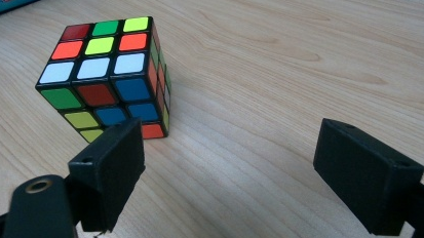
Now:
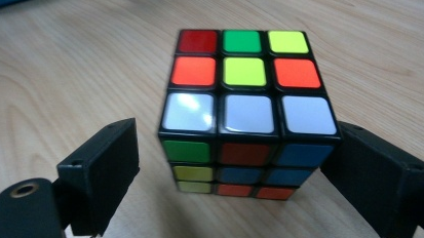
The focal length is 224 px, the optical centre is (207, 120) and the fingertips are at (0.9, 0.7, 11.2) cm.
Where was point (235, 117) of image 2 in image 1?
[85, 72]
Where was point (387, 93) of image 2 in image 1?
[255, 57]
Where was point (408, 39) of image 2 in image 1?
[280, 16]
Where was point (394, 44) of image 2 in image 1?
[270, 21]
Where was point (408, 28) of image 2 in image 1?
[283, 8]
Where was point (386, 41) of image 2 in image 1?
[264, 20]
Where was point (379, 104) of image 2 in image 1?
[248, 65]
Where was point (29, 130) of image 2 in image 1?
out of view
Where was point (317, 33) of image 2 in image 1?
[212, 20]
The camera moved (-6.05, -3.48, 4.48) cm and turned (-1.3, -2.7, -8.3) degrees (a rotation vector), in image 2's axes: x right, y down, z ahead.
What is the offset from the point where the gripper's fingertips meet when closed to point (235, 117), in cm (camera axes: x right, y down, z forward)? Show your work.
Same point in image 1: (85, 72)
Lens distortion: small
Corrected for the turn = (85, 72) rotated by (1.3, 2.7, 8.3) degrees = (106, 52)
Shift in x = 106 - 235 = -129 px
Pixels from centre = 106 - 207 = -101 px
Depth = (focal length · move right - pixels from centre · move ahead) / shift = (224 · (-6.05) - (-101) · 4.48) / (-129) = (-1355.2 - (-452.48)) / (-129) = -902.72 / (-129) = 7.0 cm
Right of the camera = (x - centre x) · depth / focal length = (235 - 207) · 7.0 / 224 = 0.9 cm
Down from the camera = (y - centre y) · depth / focal length = (117 - 120) · 7.0 / 224 = -0.1 cm
From the fingertips = (right, down, depth) - fingertips = (0.9, -0.1, 7.0) - (0.9, 0.7, 11.2) = (0.0, -0.8, -4.2) cm
Between the fingers? no
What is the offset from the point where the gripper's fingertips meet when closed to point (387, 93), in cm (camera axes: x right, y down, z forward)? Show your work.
Same point in image 1: (255, 57)
Lens distortion: small
Corrected for the turn = (255, 57) rotated by (1.3, 2.7, 8.3) degrees = (276, 59)
Shift in x = 276 - 387 = -111 px
Pixels from centre = 276 - 207 = 69 px
Depth = (focal length · move right - pixels from centre · move ahead) / shift = (224 · (-6.05) - 69 · 4.48) / (-111) = (-1355.2 - 309.12) / (-111) = -1664.32 / (-111) = 15.0 cm
Right of the camera = (x - centre x) · depth / focal length = (387 - 207) · 15.0 / 224 = 12.1 cm
Down from the camera = (y - centre y) · depth / focal length = (93 - 120) · 15.0 / 224 = -1.8 cm
From the fingertips = (right, down, depth) - fingertips = (12.1, -1.8, 15.0) - (0.9, 0.7, 11.2) = (11.2, -2.5, 3.8) cm
Between the fingers? no
